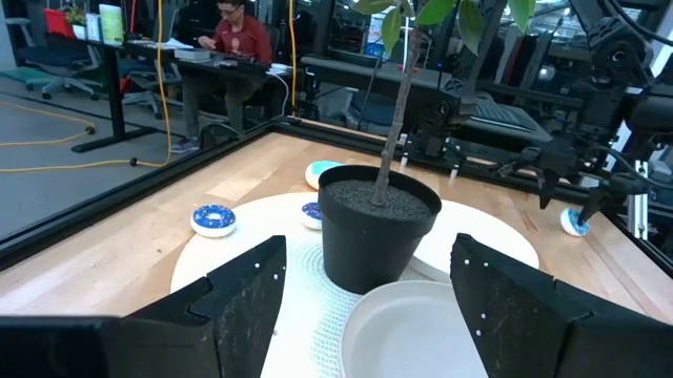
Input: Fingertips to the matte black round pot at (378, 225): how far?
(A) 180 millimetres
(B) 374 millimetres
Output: (A)
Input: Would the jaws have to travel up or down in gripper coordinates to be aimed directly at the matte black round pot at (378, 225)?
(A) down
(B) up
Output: (A)
